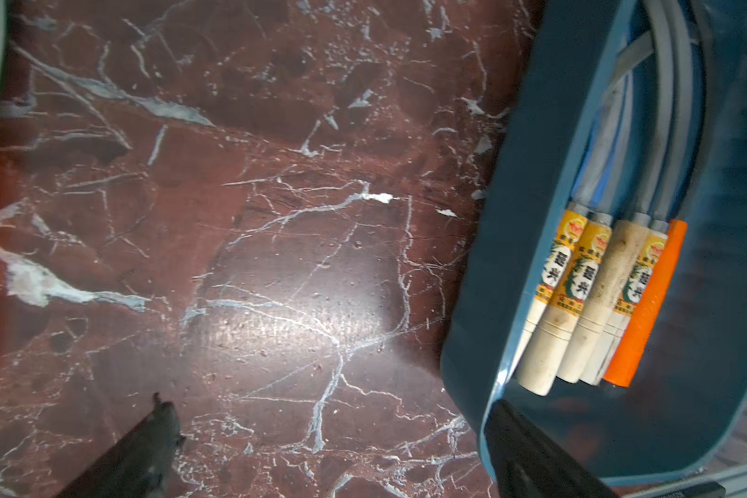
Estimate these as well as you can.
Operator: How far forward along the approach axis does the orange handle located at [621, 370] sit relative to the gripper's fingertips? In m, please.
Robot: 0.134 m
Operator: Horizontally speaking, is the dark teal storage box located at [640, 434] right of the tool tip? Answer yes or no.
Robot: yes
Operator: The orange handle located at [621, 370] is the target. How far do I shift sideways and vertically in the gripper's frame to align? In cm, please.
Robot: right: 25.4 cm, down: 13.5 cm
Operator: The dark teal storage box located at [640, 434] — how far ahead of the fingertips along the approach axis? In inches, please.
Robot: 4.0 in
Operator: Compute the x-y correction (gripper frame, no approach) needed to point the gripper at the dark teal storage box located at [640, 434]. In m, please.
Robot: right: 0.258 m, down: 0.170 m
